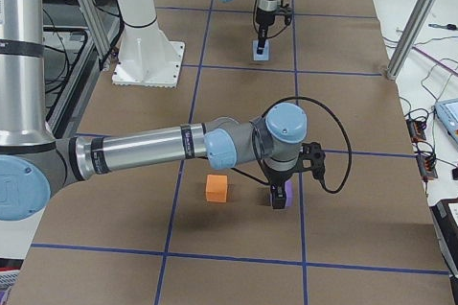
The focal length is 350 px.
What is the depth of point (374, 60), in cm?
149.6
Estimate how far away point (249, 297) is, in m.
0.954
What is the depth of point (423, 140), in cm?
137.5
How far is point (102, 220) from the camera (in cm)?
108.3
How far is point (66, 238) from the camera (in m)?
1.047
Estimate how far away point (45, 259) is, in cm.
101.1
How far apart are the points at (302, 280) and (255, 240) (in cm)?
17.1
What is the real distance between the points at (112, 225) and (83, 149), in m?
0.412
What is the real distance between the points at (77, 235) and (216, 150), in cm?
64.7
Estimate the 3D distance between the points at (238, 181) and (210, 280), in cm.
32.5
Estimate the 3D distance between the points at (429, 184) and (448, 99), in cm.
47.1
